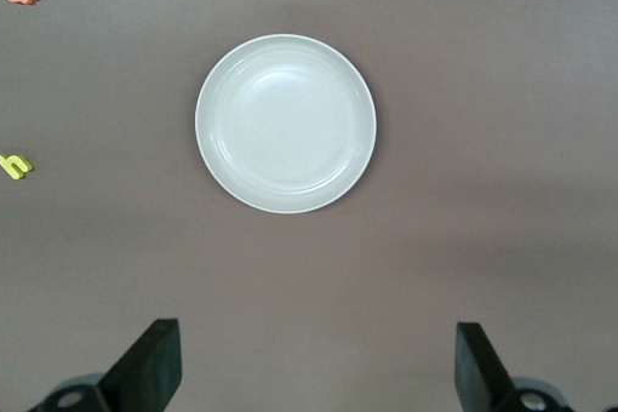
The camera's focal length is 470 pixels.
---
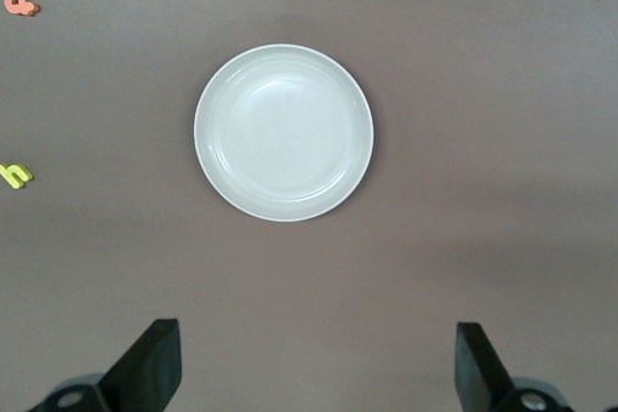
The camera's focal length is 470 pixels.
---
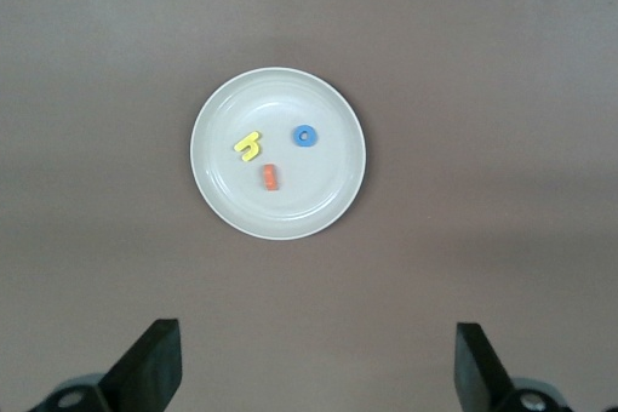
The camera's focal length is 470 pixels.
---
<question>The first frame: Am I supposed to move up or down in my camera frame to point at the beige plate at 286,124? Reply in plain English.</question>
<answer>As shown by the wrist cam, the gripper reaches the beige plate at 286,124 in aim by moving up.</answer>
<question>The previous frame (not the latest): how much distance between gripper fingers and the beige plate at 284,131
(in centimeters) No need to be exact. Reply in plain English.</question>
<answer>From the end effector fingertips to the beige plate at 284,131 it is 39 centimeters.</answer>
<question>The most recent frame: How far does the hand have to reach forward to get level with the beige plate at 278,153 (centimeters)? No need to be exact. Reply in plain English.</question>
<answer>The forward distance from the fingertips along the approach axis to the beige plate at 278,153 is 39 centimeters.</answer>
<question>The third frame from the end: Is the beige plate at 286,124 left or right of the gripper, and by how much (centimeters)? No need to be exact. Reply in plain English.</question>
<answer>To line the gripper up with the beige plate at 286,124, it needs to move 6 centimeters left.</answer>
